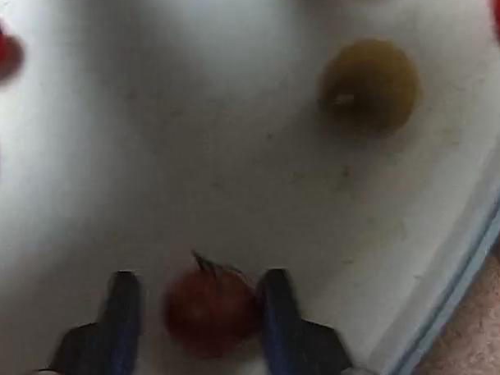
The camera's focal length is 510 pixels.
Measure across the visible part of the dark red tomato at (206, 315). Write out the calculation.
Physical span ≈ 2.3 cm
Edge pixels: (181, 346), (242, 274)
Span in pixels = sqrt((242 - 181)^2 + (346 - 274)^2) = 94 px
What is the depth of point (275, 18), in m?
0.14
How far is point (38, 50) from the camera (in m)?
0.16
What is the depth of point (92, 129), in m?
0.15
